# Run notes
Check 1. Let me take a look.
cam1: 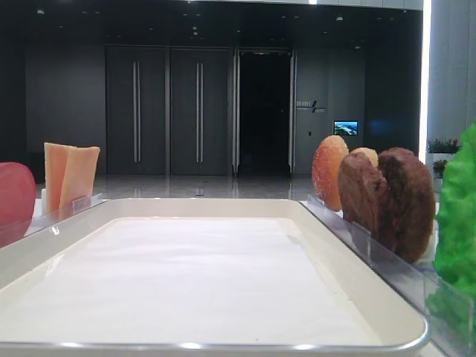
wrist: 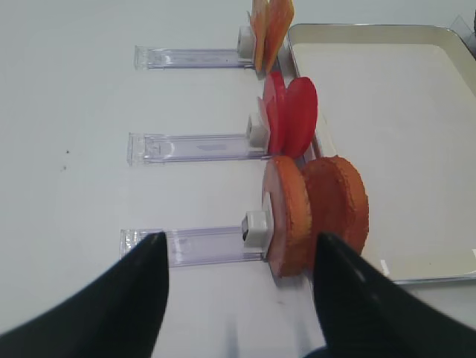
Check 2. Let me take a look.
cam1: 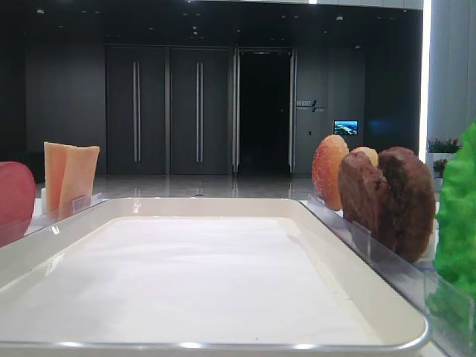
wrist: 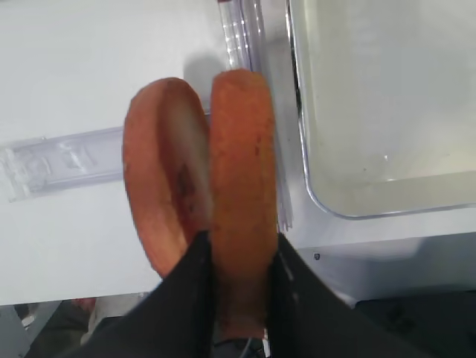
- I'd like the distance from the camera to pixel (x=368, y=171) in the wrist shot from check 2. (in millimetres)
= 228
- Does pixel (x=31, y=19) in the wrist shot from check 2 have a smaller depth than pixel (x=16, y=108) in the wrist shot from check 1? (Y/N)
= Y
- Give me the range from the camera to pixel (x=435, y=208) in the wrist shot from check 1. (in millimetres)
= 378
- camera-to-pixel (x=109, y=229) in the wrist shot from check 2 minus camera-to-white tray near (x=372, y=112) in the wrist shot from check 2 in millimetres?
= 48
